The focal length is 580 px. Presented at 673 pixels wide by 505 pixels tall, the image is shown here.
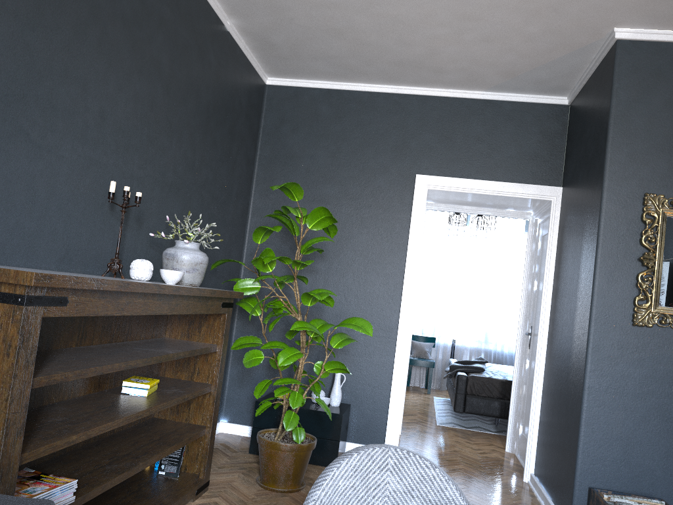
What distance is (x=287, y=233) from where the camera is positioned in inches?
192

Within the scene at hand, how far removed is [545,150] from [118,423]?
373 cm

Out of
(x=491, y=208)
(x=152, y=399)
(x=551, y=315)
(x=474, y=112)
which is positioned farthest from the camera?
(x=491, y=208)

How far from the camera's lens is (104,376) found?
112 inches

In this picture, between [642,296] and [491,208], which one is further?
[491,208]

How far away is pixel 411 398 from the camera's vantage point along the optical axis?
309 inches

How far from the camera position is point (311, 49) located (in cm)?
430

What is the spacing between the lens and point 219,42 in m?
3.91

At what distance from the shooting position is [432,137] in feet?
15.6

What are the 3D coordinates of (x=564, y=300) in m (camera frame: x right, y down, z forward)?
(1.59, 0.27, 4.07)

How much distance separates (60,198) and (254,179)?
2.59m

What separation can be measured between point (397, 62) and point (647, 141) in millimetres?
1831

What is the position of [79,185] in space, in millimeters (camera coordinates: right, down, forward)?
(-1126, -334, 2557)

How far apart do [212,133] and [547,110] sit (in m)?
2.63

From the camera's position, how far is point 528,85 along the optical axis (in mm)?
4460

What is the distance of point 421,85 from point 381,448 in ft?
12.2

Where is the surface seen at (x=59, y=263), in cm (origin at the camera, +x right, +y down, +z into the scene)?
(-118, 1, 248)

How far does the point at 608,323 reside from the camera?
3372 mm

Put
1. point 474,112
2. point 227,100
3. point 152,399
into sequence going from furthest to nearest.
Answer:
point 474,112, point 227,100, point 152,399

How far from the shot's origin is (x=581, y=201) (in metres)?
3.91

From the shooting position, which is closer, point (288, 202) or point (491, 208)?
point (288, 202)

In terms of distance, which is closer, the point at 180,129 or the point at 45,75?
the point at 45,75

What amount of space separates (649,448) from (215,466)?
2647 millimetres
